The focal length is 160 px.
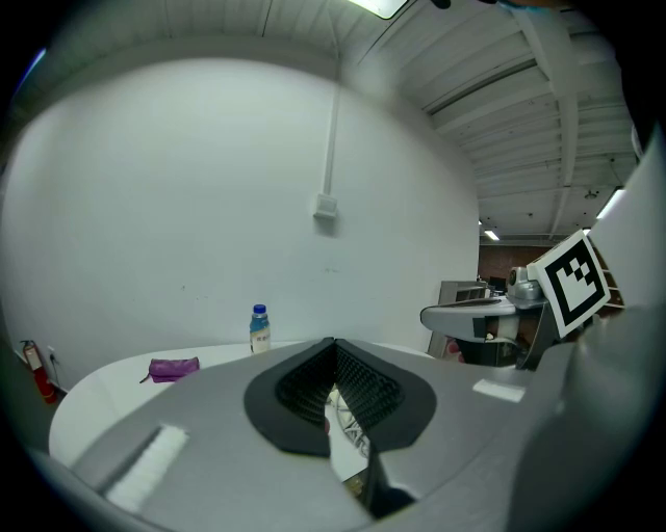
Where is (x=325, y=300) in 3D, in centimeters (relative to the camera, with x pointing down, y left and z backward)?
(16.6, 3.2, -70.1)

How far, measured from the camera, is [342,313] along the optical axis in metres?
0.743

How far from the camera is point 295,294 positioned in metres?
0.642

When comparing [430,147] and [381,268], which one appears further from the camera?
[430,147]

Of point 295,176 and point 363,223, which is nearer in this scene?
point 295,176

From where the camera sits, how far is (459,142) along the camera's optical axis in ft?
4.404

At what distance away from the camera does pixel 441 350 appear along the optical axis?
1023 millimetres

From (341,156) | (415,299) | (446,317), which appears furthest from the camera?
(415,299)

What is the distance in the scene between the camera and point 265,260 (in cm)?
58.8

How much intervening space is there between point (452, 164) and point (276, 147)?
171.9 cm

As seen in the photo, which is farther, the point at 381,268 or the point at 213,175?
the point at 381,268

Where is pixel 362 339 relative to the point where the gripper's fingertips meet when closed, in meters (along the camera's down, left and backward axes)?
(0.359, -0.159, -0.695)

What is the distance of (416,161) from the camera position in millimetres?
950

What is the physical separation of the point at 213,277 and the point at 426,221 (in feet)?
4.141

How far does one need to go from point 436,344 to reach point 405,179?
1.285 metres

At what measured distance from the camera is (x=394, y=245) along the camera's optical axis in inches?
33.99

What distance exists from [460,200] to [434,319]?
71.81 inches

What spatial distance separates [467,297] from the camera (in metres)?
1.142

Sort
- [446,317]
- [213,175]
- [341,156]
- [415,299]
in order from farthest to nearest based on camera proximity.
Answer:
[415,299]
[341,156]
[213,175]
[446,317]

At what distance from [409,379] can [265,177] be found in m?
0.715

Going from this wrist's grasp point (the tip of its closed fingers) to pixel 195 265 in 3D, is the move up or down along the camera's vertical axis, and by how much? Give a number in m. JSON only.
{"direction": "up", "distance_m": 0.049}

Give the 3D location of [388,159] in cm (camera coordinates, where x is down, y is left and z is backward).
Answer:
(-64.5, -34.5, -82.7)

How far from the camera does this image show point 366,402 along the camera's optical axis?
0.069 m

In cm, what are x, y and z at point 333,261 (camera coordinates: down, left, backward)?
(-1.4, -0.6, -70.6)

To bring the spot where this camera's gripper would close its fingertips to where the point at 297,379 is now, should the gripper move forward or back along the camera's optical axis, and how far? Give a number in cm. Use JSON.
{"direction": "back", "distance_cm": 4.1}

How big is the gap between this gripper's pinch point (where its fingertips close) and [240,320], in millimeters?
605

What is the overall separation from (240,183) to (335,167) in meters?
0.431
